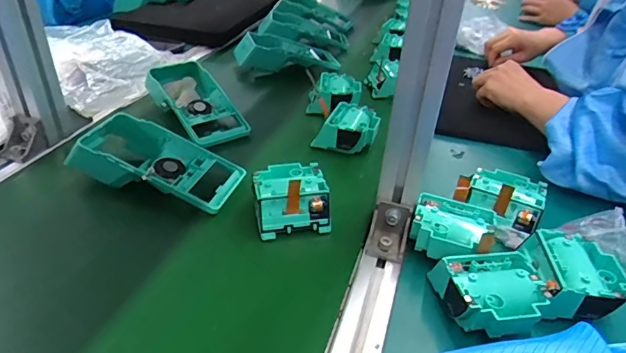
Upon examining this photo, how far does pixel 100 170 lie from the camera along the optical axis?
0.49 meters

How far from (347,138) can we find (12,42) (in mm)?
400

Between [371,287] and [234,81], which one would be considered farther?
[234,81]

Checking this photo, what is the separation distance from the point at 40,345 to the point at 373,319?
30.4 cm

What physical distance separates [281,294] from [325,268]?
0.05 metres

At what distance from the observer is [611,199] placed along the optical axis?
20.11 inches

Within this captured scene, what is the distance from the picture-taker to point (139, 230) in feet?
1.56

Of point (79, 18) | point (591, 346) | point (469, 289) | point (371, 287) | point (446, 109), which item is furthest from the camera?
point (79, 18)

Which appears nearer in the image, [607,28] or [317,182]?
[317,182]

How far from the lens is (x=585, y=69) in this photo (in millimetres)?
580

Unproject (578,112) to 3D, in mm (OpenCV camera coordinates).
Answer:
(301, -72, 506)

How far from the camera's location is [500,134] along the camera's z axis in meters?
0.64

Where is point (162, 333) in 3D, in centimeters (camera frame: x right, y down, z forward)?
(-15.0, 15.6, 45.0)

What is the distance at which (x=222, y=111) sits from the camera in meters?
0.64

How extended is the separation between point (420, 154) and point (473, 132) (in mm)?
274

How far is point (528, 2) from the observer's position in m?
1.22

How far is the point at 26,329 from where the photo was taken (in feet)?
1.35

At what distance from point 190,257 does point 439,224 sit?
0.825 ft

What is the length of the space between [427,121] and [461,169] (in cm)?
20.9

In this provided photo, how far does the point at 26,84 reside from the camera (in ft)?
1.73

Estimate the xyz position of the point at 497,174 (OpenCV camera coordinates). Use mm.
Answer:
(206, -2, 500)

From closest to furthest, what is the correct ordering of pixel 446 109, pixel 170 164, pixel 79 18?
1. pixel 170 164
2. pixel 446 109
3. pixel 79 18

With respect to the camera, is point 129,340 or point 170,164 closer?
point 129,340
